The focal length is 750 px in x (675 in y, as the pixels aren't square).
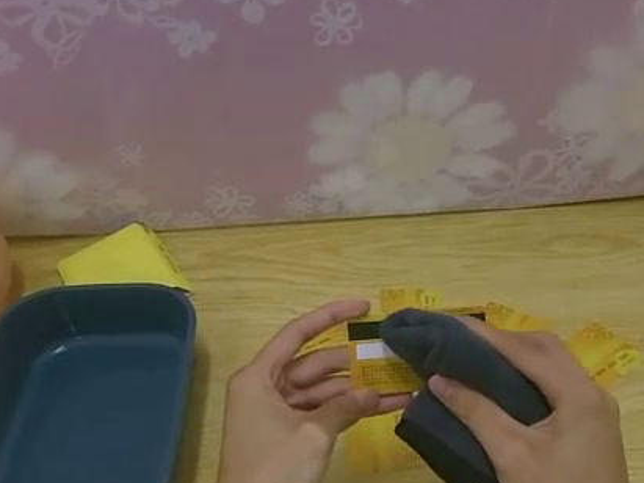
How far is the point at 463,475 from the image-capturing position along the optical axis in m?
0.401

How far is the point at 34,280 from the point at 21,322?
119 millimetres

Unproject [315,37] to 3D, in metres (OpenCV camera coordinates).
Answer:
(-0.005, -0.178, 0.598)

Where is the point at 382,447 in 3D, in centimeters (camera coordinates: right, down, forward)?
(4.5, 17.1, 55.7)

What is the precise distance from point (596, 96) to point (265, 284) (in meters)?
0.348

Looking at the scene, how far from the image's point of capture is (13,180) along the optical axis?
69.1 centimetres

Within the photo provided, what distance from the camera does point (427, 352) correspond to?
0.411 m

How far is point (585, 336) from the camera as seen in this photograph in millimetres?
617

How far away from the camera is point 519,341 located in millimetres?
399

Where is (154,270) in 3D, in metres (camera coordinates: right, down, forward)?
(-0.158, 0.031, 0.712)

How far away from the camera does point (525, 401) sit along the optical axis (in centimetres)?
38.9

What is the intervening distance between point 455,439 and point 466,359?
0.049 meters

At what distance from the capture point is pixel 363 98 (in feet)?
2.114

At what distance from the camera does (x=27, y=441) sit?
581 millimetres

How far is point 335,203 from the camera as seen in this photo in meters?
0.737
